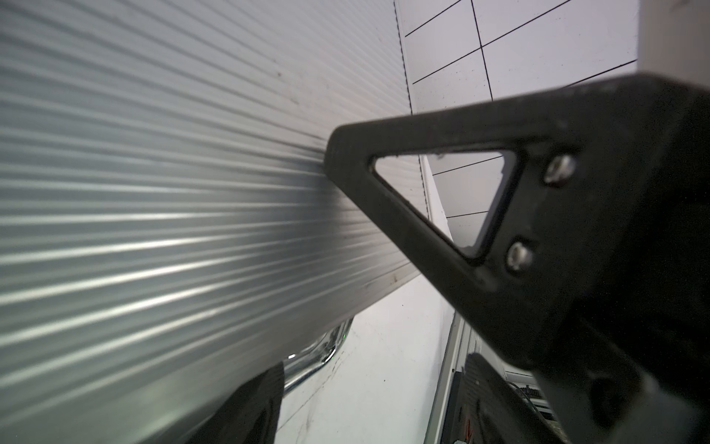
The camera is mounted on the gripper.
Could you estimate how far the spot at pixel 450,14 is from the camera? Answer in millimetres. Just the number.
339
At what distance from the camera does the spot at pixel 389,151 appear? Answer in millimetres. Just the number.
76
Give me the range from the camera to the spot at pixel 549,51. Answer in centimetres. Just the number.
31.4
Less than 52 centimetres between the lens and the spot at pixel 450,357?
yes
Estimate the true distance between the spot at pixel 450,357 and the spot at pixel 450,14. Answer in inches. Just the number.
16.9
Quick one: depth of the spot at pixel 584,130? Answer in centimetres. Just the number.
5.4
